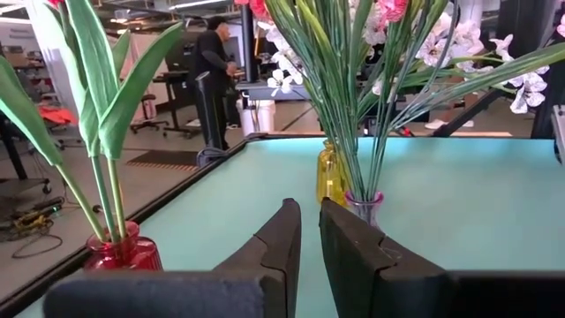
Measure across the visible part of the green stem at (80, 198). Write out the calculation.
Physical span ~ 6.1 cm
Opposite edges: (61, 165), (105, 240)
Apparent span = sqrt((105 - 61)**2 + (240 - 165)**2) = 87 px
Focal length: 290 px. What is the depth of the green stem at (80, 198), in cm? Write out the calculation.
Depth = focal length * physical span / apparent span = 290 * 6.1 / 87 = 20.3 cm
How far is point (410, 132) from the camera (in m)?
0.790
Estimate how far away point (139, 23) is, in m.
5.082
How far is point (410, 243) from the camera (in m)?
0.381
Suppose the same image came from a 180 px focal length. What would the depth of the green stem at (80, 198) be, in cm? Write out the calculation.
Depth = focal length * physical span / apparent span = 180 * 6.1 / 87 = 12.6 cm
